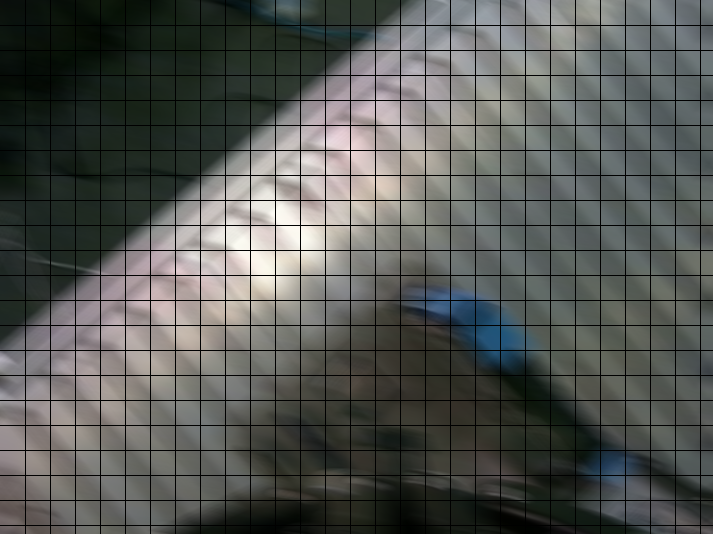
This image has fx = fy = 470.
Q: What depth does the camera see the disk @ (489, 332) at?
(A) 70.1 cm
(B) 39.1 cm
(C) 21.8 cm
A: (C) 21.8 cm
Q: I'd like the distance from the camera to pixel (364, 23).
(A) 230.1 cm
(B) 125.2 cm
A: (B) 125.2 cm
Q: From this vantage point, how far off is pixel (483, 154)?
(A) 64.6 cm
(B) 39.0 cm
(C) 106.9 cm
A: (B) 39.0 cm
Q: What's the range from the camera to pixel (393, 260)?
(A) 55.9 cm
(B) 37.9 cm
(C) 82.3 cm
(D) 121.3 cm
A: (B) 37.9 cm
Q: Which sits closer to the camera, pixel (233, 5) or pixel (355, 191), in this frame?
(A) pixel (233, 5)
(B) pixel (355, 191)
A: (B) pixel (355, 191)
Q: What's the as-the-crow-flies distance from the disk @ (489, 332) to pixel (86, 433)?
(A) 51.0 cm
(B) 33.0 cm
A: (B) 33.0 cm
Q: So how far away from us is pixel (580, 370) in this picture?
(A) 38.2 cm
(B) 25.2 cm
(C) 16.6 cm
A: (A) 38.2 cm
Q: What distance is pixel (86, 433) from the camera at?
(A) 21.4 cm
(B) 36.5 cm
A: (B) 36.5 cm
